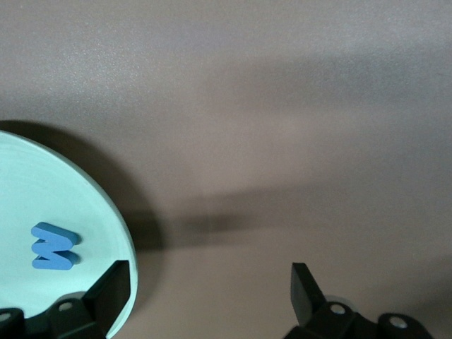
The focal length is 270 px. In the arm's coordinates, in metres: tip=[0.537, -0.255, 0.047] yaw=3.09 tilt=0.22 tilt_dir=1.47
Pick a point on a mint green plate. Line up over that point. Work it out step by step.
Mint green plate: at (44, 187)
Going straight down, the gripper lands at: (215, 230)
Offset right in the picture: about -0.124 m
Offset up in the picture: about 0.042 m
Picture right, in the arm's axes = (cos(yaw), sin(yaw)) = (cos(3.09), sin(3.09)) = (-0.999, 0.052)
Picture up, in the arm's axes = (-sin(yaw), cos(yaw)) = (-0.052, -0.999)
Move = offset right * picture right + offset up * picture up = -0.124 * (-0.999, 0.052) + 0.042 * (-0.052, -0.999) = (0.122, -0.048) m
Target = tip + move = (0.537, -0.255) + (0.122, -0.048) = (0.659, -0.303) m
Distance to move = sqrt(0.122^2 + (-0.048)^2) = 0.131 m
Lined up before the move (within 0.02 m)? 0.131 >= 0.02, so no
